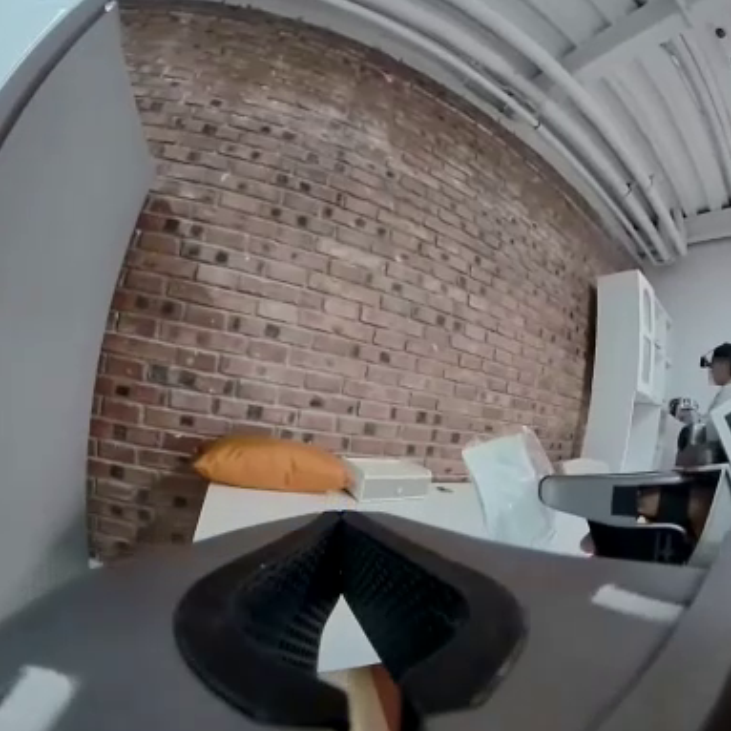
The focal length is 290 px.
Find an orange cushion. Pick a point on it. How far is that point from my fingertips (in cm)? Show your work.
Where the fingertips would meet: pixel (363, 506), depth ≈ 11.0 cm
Orange cushion: pixel (235, 460), depth ≈ 61.7 cm
Ahead = object depth - fingertip depth = 61.7 - 11.0 = 50.7 cm
Right of the fingertips ≈ -25.3 cm
Down from the fingertips ≈ 14.4 cm
Distance = sqrt(ahead^2 + right^2 + down^2) = sqrt(50.7^2 + (-25.3)^2 + 14.4^2) = 58.5 cm
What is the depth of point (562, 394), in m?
1.341
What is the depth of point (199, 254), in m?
0.721
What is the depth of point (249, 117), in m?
0.739
